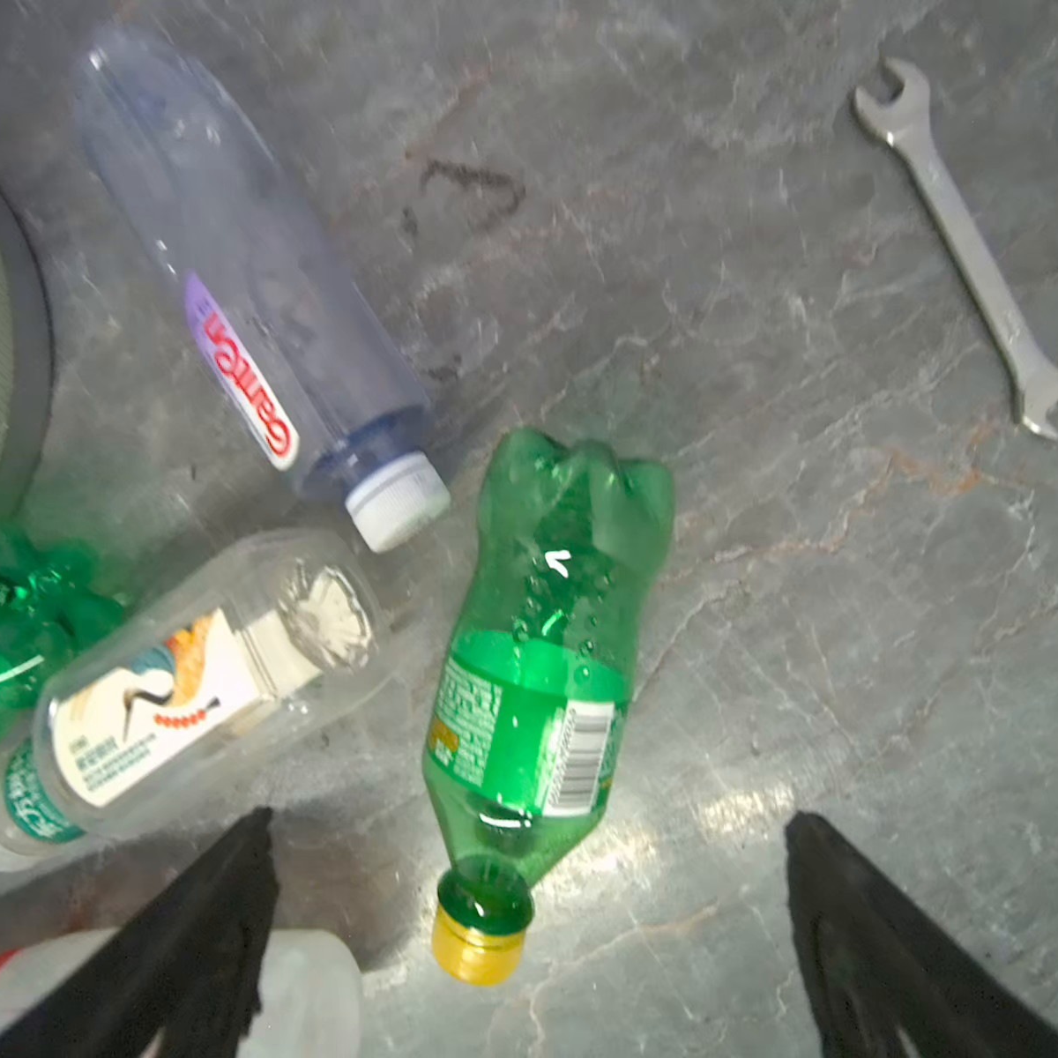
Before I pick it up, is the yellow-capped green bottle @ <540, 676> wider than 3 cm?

Yes

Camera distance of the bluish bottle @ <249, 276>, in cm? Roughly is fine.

19 cm, roughly.

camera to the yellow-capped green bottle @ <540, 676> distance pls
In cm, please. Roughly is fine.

Its depth is about 17 cm.

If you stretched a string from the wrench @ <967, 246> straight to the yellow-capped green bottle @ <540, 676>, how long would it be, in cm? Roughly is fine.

Looks like 21 cm.

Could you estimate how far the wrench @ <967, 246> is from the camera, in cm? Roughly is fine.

Roughly 21 cm from the viewpoint.

